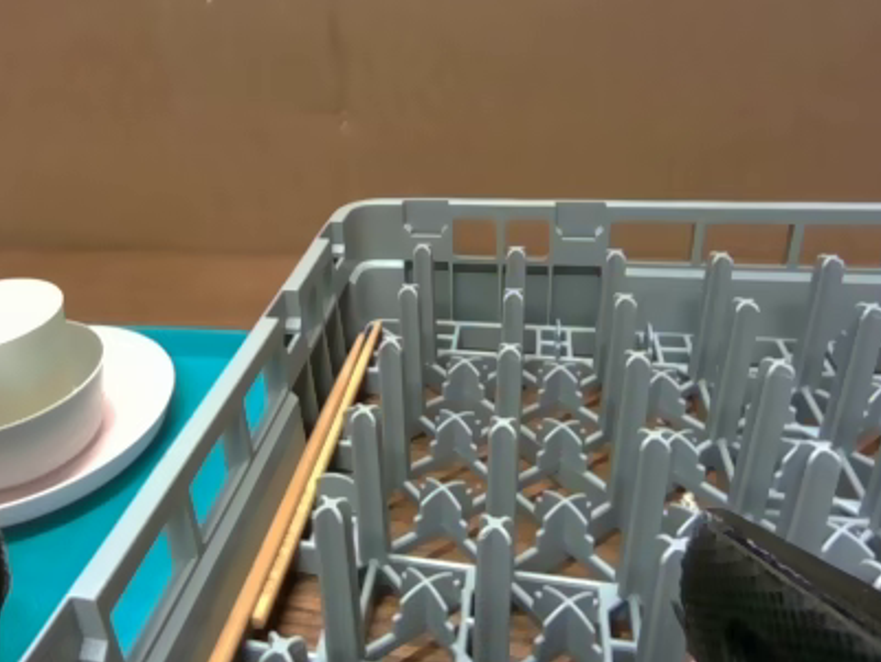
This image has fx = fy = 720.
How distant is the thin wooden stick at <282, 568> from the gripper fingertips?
217 mm
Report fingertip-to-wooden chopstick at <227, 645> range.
194 mm
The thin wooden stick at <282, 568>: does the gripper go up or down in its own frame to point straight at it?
down
